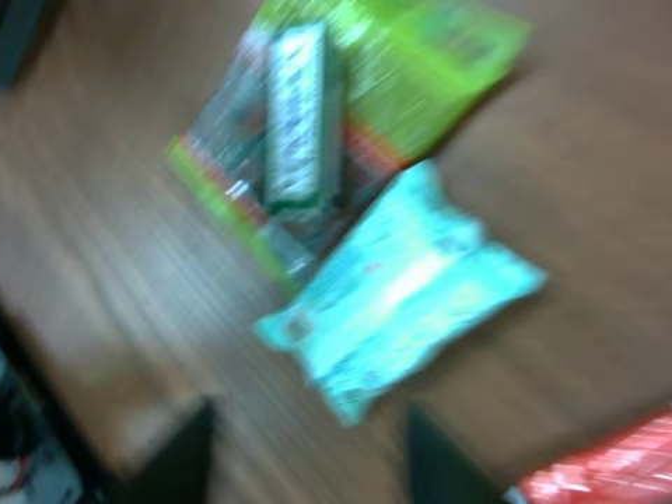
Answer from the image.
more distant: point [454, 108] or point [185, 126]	point [185, 126]
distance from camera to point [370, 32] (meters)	0.236
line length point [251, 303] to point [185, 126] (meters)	0.136
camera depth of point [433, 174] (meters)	0.247
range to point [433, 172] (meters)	0.247
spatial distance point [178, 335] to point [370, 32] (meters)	0.234
